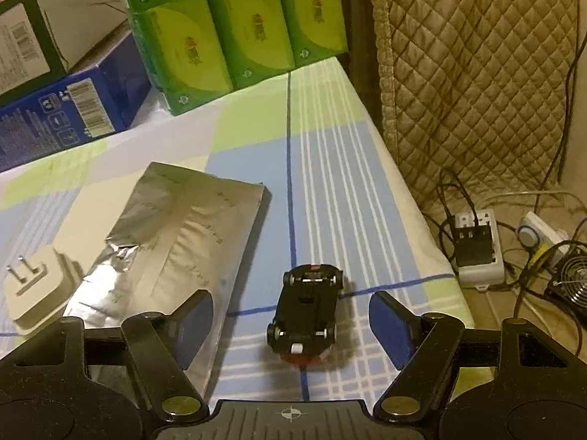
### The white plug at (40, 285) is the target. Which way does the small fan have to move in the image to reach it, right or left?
left

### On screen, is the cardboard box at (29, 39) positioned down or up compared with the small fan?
up

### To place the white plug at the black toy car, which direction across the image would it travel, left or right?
right

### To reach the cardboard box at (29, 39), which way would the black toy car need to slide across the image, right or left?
left

